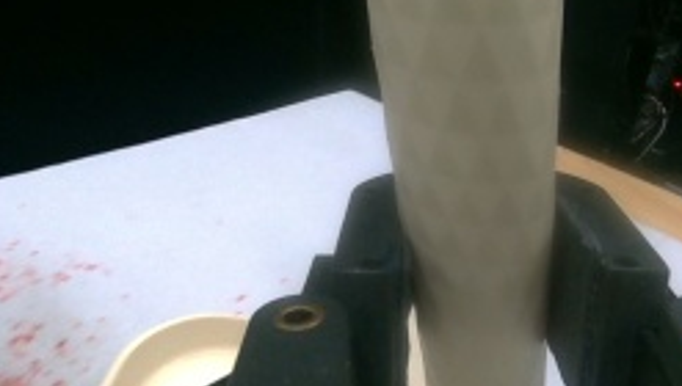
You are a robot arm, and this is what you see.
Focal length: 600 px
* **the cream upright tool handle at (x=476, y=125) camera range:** 7 cm
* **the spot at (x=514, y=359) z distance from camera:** 9 cm
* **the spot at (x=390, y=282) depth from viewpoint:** 8 cm
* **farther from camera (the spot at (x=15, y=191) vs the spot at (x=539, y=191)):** the spot at (x=15, y=191)
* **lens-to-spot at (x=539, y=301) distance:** 9 cm
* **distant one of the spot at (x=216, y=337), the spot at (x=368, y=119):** the spot at (x=368, y=119)
